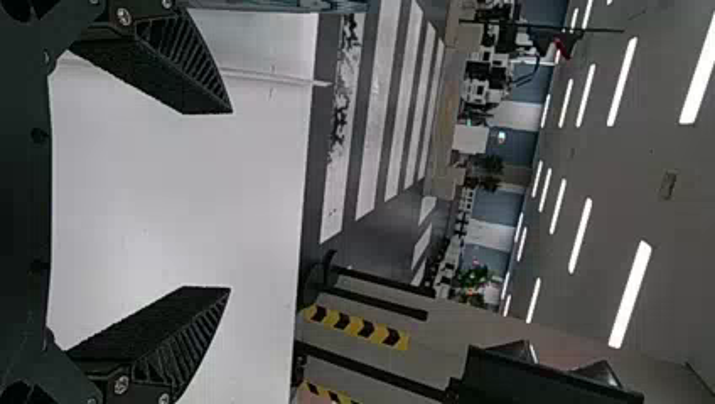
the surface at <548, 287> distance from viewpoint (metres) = 7.30
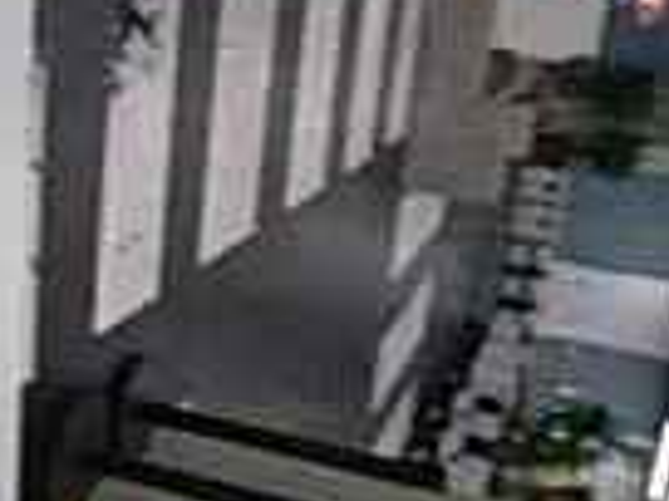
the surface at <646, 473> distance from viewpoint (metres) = 13.92
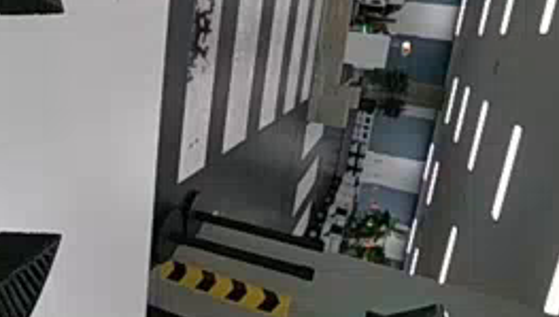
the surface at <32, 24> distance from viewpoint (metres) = 0.44
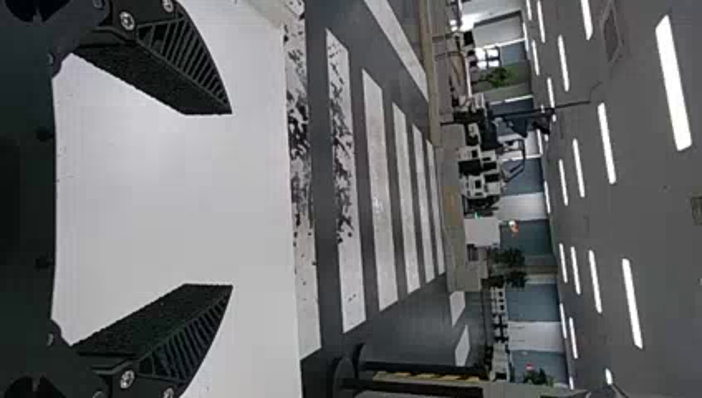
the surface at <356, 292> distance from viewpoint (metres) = 2.76
